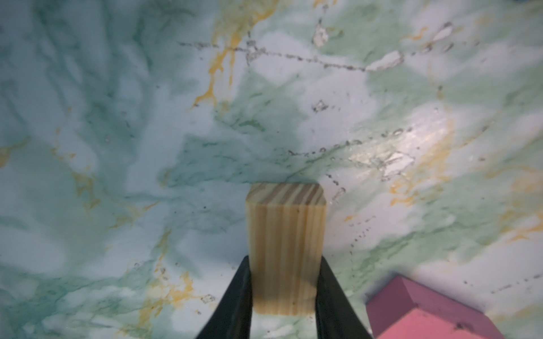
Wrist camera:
the plain striped wooden block seen at (285, 208) longest dimension = 2.2 in
the plain striped wooden block seen at (285, 208)_width = 1.1 in
the plain striped wooden block seen at (285, 208) depth estimate = 2.7 in
